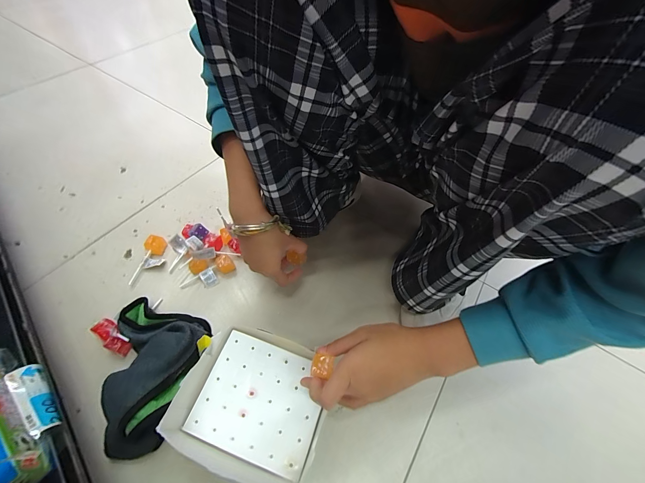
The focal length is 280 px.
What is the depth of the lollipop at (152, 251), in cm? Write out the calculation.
Opposite edges: (154, 234), (132, 286)
Actual span ≈ 9.5 cm
Span in pixels = √((154 − 132)² + (286 − 234)²) = 56 px
Depth = focal length × actual span ÷ span in pixels = 280 × 9.5 ÷ 56 = 47.5 cm
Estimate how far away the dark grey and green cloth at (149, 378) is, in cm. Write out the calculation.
Opposite edges: (171, 313), (115, 460)
Actual span ≈ 20.6 cm
Span in pixels = √((171 − 115)² + (460 − 313)²) = 157 px
Depth = focal length × actual span ÷ span in pixels = 280 × 20.6 ÷ 157 = 36.7 cm
